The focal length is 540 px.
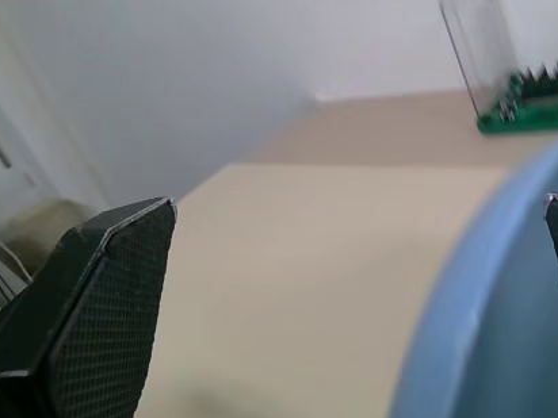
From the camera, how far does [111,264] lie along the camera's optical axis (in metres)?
0.07

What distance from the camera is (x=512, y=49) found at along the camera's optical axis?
23.77 inches

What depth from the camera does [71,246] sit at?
0.241ft

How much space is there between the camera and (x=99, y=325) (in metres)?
0.07

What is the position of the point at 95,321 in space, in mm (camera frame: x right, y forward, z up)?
(-23, 69, -14)

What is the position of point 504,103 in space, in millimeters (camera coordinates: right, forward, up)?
(237, 545, 111)

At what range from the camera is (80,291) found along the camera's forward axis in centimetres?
6.7

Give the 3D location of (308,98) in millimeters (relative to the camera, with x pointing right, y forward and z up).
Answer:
(48, 869, 182)

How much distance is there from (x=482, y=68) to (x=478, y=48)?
0.02m

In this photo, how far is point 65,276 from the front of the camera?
0.07 meters

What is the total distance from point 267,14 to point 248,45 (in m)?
0.07

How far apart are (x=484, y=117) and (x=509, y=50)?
112 mm

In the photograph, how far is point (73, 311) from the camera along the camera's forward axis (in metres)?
0.06

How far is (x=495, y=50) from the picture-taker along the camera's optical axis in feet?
1.91

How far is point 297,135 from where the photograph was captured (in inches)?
29.98

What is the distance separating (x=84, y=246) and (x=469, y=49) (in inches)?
22.42
